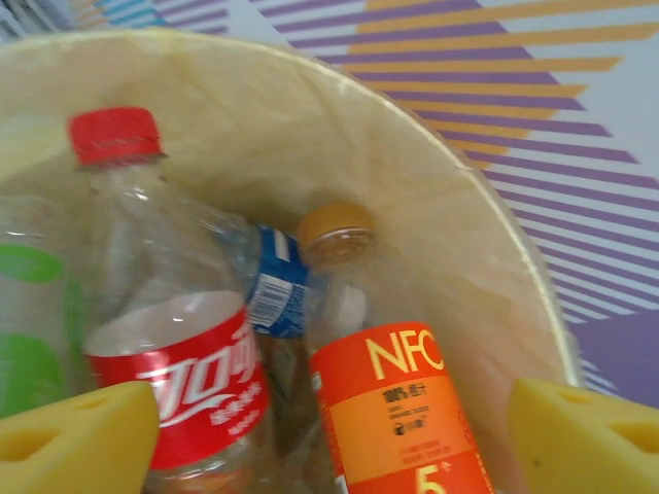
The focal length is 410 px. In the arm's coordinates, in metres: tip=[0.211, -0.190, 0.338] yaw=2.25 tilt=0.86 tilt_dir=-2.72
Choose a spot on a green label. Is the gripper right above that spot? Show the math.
Green label: pixel (24, 262)
Spot straight below the gripper: (275, 402)
Error right in the image ≈ -0.091 m
Error up in the image ≈ 0.044 m
Image right, in the arm's axes = (cos(yaw), sin(yaw)) = (cos(2.25), sin(2.25)) = (-0.628, 0.778)
Image up, in the arm's axes = (-sin(yaw), cos(yaw)) = (-0.778, -0.628)
Move = error right × image right + error up × image up = -0.091 × (-0.628, 0.778) + 0.044 × (-0.778, -0.628) = (0.023, -0.098) m
New position = tip + move = (0.211, -0.190) + (0.023, -0.098) = (0.234, -0.288) m
Distance to move = √(0.023² + (-0.098)²) = 0.101 m
Lined up (within 0.02 m)? 0.101 ≥ 0.02, so no
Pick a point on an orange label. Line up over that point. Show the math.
Orange label: pixel (396, 427)
Spot straight below the gripper: (275, 402)
Error right in the image ≈ 0.040 m
Error up in the image ≈ -0.009 m
Image right, in the arm's axes = (cos(yaw), sin(yaw)) = (cos(2.25), sin(2.25)) = (-0.628, 0.778)
Image up, in the arm's axes = (-sin(yaw), cos(yaw)) = (-0.778, -0.628)
Move = error right × image right + error up × image up = 0.040 × (-0.628, 0.778) + (-0.009) × (-0.778, -0.628) = (-0.018, 0.037) m
New position = tip + move = (0.211, -0.190) + (-0.018, 0.037) = (0.193, -0.153) m
Distance to move = √((-0.018)² + 0.037²) = 0.041 m
Lined up before moving (within 0.02 m)? 0.041 ≥ 0.02, so no
